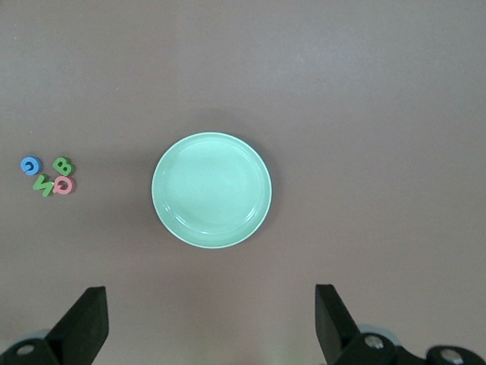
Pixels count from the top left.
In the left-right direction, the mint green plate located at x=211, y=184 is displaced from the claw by 2.5 cm left.
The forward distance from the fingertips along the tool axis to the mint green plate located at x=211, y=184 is 43.8 cm.
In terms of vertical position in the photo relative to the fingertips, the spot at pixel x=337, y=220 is further up.
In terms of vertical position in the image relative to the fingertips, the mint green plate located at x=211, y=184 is further up.
